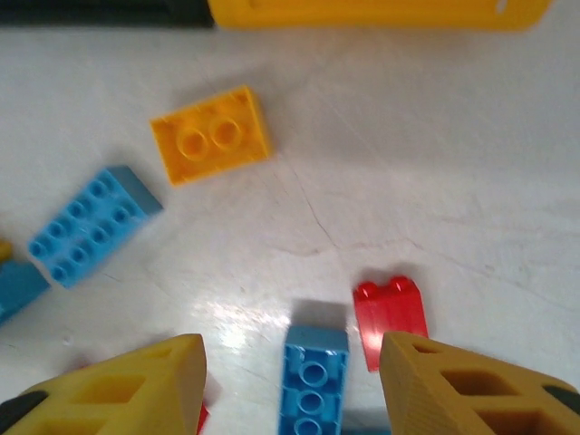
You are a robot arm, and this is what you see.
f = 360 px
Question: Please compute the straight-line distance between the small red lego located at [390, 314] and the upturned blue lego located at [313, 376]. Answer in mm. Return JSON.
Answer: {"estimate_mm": 49}

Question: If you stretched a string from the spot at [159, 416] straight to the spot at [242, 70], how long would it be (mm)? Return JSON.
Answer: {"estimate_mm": 152}

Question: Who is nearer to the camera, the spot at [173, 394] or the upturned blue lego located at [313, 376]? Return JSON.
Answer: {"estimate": "spot at [173, 394]"}

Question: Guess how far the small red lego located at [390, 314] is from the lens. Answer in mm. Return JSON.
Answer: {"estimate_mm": 169}

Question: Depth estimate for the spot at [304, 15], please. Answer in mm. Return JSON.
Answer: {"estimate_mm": 133}

